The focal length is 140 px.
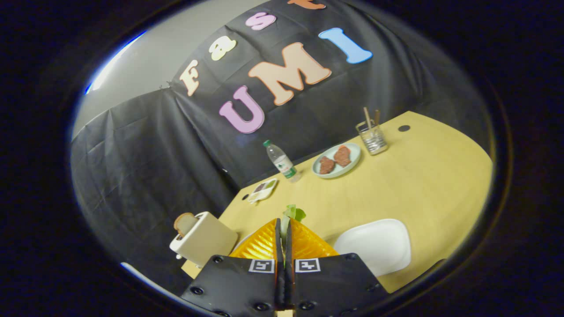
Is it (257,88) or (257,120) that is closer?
(257,88)

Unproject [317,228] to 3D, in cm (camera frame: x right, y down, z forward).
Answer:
(8.0, 19.1, 33.5)

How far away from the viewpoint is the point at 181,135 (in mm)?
881

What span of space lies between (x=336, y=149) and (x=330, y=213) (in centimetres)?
37.0

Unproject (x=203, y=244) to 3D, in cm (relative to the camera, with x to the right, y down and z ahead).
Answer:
(-25.4, 28.3, 32.1)

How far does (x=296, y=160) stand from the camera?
0.945m

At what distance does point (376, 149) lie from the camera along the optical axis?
1.424 feet

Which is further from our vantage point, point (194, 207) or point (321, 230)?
point (194, 207)

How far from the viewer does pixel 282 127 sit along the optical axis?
0.839 metres

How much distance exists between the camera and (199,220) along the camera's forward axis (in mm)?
366

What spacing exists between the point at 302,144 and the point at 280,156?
310 millimetres

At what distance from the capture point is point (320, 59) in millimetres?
543

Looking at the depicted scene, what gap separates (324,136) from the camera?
0.801 meters

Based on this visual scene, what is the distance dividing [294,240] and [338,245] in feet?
0.697

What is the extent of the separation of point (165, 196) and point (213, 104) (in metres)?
0.796

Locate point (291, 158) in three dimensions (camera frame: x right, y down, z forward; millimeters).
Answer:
(34, -44, 943)

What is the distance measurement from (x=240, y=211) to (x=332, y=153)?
0.549 m

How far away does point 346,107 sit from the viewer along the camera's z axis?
2.199 feet

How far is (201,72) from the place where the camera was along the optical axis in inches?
28.22

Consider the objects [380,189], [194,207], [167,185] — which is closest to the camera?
[380,189]

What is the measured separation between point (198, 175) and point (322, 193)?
2.917 feet

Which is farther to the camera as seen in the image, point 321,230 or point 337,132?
point 337,132

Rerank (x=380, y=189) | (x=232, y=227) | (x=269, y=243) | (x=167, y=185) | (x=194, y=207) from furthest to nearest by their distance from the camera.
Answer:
(x=194, y=207)
(x=167, y=185)
(x=232, y=227)
(x=380, y=189)
(x=269, y=243)
